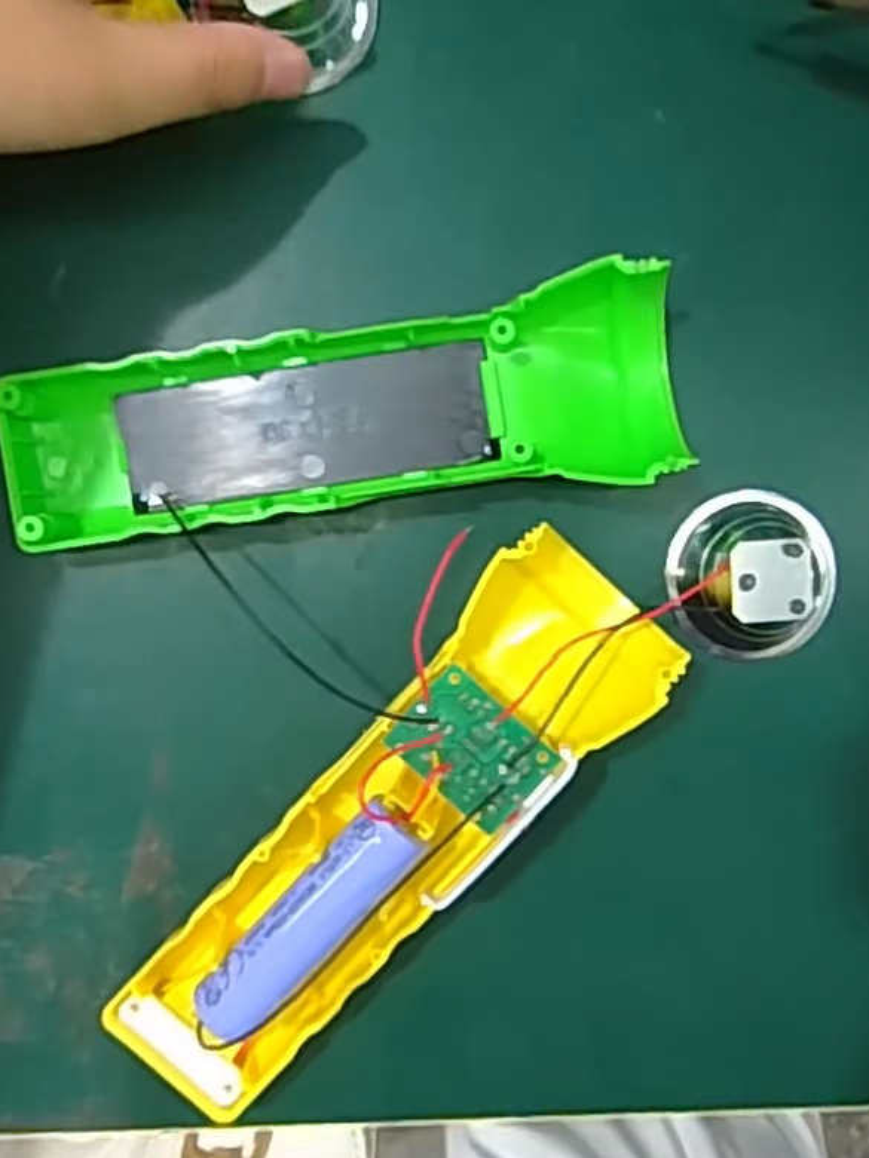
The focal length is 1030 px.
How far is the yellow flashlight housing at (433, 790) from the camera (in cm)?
25.4
